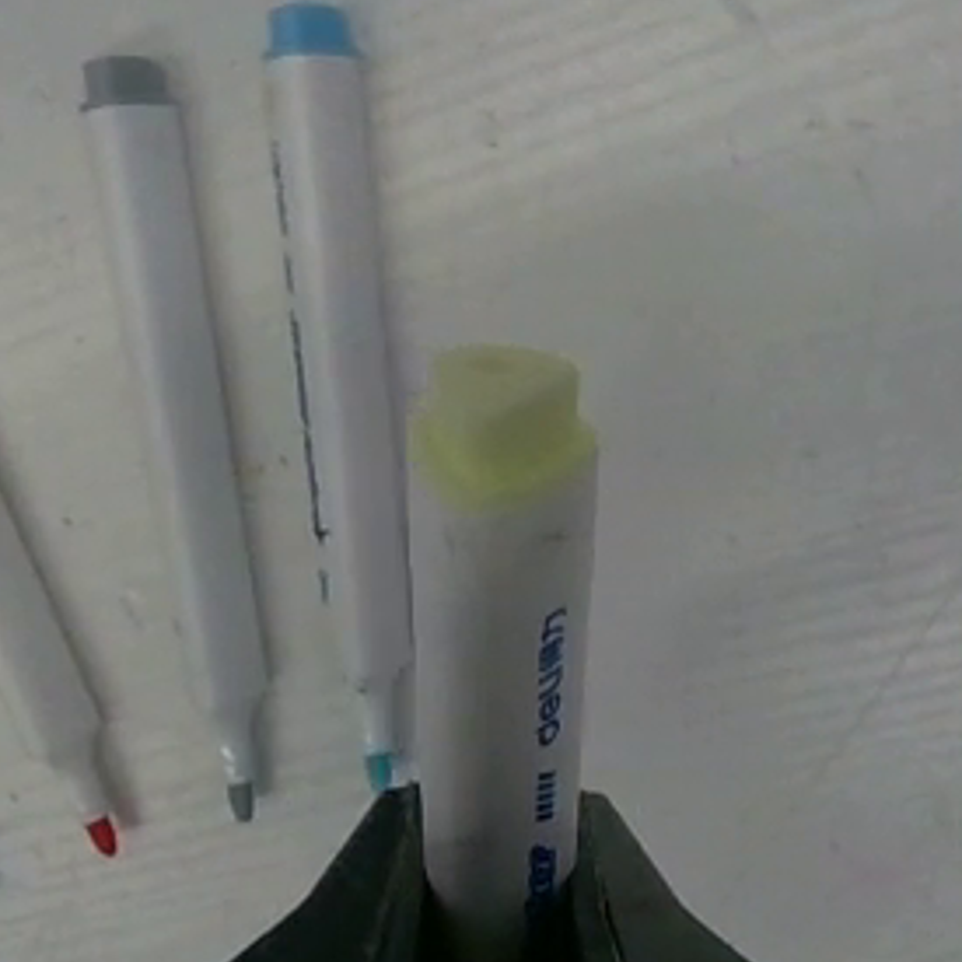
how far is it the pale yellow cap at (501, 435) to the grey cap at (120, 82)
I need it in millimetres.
123 millimetres
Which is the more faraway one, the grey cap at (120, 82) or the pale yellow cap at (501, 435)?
the grey cap
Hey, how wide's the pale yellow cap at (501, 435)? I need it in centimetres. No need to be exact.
1 centimetre
